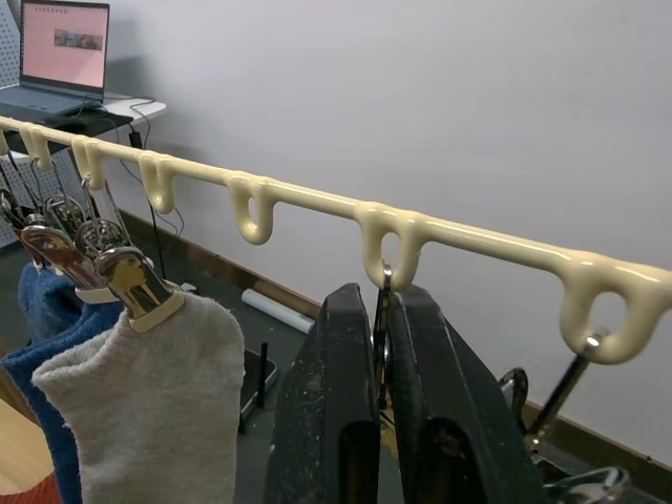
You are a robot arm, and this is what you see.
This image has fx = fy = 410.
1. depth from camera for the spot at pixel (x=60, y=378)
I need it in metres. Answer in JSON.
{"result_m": 0.154}
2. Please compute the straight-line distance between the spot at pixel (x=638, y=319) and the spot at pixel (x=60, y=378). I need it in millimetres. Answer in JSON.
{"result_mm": 183}
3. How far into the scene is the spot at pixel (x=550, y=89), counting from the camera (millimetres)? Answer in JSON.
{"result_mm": 651}
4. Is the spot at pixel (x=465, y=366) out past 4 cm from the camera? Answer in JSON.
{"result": true}
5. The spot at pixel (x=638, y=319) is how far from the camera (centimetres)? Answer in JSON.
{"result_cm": 7.4}
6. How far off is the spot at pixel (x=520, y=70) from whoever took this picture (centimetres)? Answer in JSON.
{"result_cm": 65.9}
